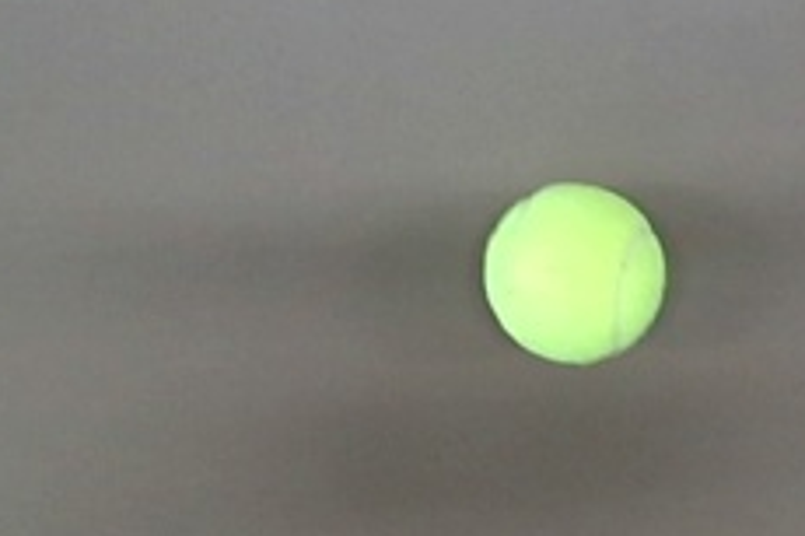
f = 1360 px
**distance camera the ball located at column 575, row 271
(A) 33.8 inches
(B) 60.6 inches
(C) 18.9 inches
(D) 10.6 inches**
C

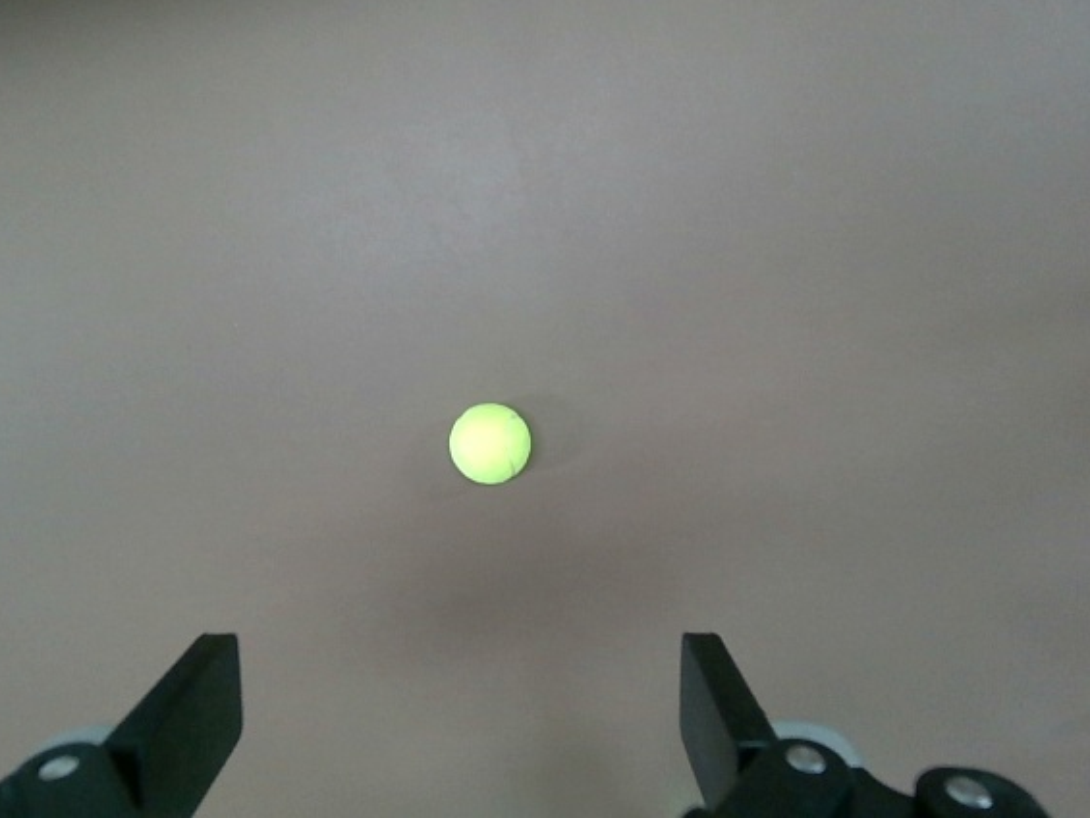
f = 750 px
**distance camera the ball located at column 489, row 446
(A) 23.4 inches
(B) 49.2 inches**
A

